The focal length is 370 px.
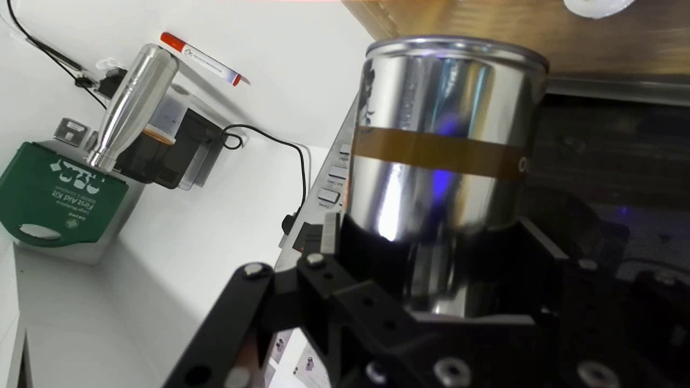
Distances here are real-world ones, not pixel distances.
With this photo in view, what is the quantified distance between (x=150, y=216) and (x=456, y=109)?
1483mm

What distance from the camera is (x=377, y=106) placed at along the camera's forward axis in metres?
0.137

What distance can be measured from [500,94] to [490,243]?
52 millimetres

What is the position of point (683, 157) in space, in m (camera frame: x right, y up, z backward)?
(0.163, 0.017, -0.175)

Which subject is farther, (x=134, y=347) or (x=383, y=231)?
(x=134, y=347)

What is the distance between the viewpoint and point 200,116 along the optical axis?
1.146 metres

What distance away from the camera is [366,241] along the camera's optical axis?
14.3 centimetres

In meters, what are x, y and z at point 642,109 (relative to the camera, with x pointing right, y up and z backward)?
(0.156, 0.044, -0.190)

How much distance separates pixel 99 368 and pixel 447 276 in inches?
38.93

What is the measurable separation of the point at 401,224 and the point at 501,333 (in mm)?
53

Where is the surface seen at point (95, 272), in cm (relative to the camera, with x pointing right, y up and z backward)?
(-96.7, -31.4, -146.1)

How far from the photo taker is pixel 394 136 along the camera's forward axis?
132 millimetres

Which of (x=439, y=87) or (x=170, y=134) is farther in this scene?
(x=170, y=134)

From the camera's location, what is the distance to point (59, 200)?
4.383 ft

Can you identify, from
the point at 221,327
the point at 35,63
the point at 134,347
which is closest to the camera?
the point at 221,327

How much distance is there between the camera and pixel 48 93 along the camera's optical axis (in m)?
1.346

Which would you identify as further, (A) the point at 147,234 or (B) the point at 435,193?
(A) the point at 147,234

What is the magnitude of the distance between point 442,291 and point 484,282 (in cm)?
1.7

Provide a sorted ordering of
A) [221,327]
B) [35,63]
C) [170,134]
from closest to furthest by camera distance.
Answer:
[221,327] < [170,134] < [35,63]

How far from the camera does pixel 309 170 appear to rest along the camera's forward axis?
86.7 cm

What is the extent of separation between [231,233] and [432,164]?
36.60 inches

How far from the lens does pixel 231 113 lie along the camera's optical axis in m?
0.954

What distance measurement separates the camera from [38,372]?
731 millimetres
